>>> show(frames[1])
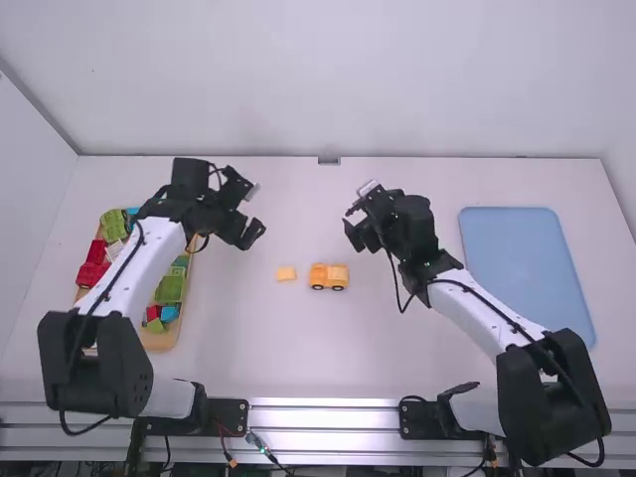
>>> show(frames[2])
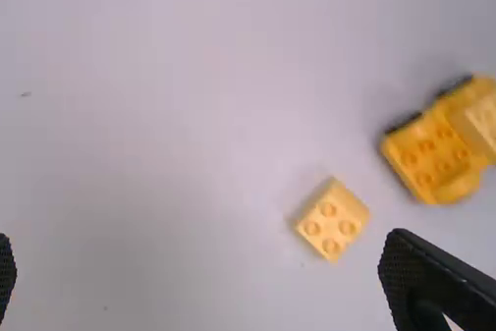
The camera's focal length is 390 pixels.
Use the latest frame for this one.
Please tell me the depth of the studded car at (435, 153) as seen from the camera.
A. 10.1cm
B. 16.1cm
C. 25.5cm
C
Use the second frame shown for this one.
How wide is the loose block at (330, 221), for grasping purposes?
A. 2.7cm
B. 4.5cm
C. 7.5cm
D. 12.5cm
B
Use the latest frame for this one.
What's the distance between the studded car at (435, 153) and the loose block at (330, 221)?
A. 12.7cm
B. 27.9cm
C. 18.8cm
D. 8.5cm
D
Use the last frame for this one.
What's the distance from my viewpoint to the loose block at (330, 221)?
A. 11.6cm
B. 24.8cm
B
